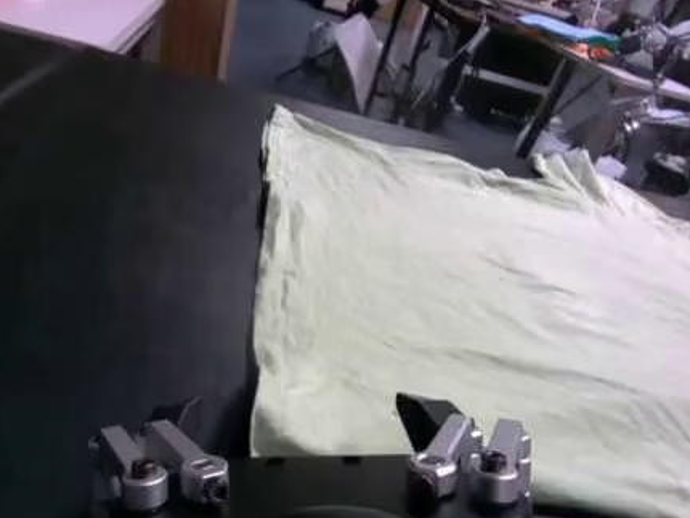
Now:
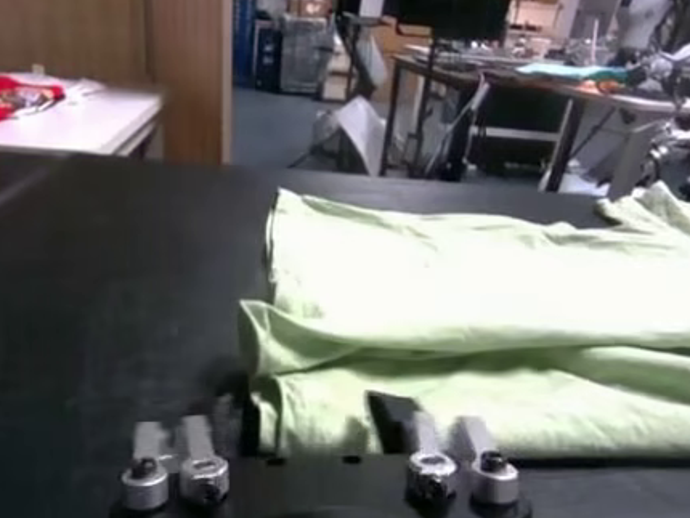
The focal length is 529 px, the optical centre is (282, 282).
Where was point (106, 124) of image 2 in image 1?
[113, 15]
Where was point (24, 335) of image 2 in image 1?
[59, 216]
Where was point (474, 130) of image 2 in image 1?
[467, 70]
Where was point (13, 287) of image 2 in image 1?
[44, 173]
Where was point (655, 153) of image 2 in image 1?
[627, 126]
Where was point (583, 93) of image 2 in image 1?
[574, 56]
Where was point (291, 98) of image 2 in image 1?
[291, 0]
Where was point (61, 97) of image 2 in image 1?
out of view
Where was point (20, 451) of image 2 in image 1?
[67, 302]
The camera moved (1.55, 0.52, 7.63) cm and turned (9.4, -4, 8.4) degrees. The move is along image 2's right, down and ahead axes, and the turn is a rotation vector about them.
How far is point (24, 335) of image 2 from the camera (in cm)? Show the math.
In image 1: (59, 216)
Lens distortion: small
With the camera's turn undone = (59, 216) rotated by (-9.4, 4, -8.4) degrees = (101, 333)
Disparity in x = 101 - 24 = 77 px
Pixels from centre = 101 - 282 = -181 px
Depth = (focal length * move right - pixels from centre * move ahead) / disparity = (529 * 1.55 - (-181) * 7.63) / 77 = (819.95 - (-1381.03)) / 77 = 2200.98 / 77 = 28.6 cm
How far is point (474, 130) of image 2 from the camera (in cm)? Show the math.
In image 1: (467, 70)
Lens distortion: small
With the camera's turn undone = (467, 70) rotated by (-9.4, 4, -8.4) degrees = (472, 135)
Disparity in y = 135 - 130 = 5 px, too small to triangulate
Estimated depth: about 387.7 cm
